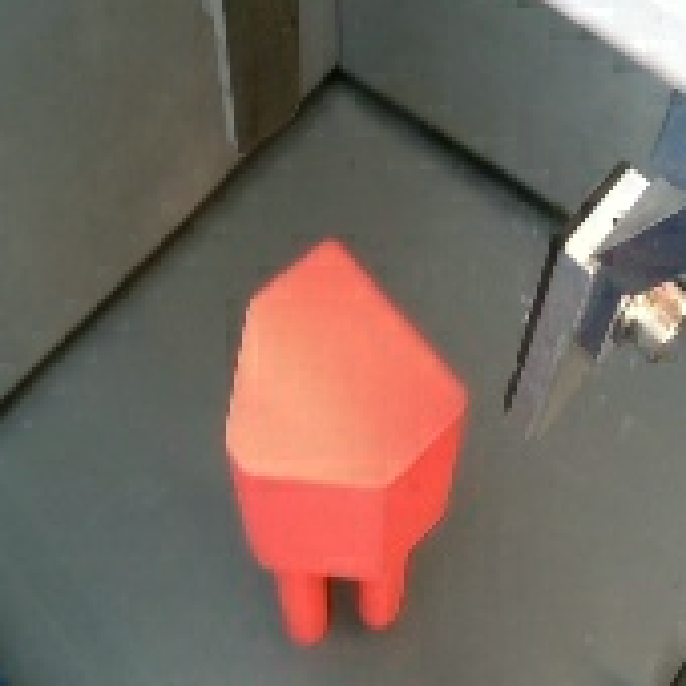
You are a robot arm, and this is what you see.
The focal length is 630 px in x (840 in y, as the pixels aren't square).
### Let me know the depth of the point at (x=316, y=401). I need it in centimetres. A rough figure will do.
15 cm

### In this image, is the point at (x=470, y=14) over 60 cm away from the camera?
No

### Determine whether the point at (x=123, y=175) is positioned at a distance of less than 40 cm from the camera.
Yes

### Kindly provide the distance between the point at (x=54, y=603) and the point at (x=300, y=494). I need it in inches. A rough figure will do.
5 in

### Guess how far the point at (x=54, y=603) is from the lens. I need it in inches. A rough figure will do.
9 in

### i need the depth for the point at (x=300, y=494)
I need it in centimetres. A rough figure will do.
14 cm

